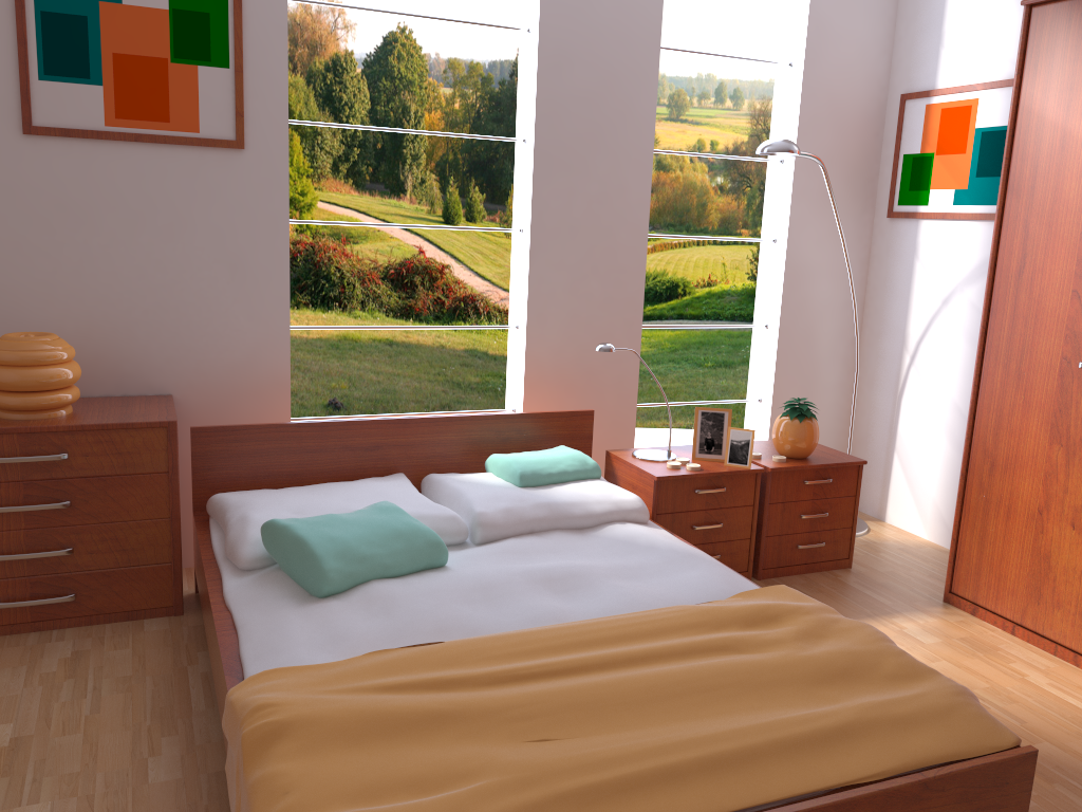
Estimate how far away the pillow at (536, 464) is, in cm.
322.4
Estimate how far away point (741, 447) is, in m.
3.30
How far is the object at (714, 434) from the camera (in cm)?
338.7
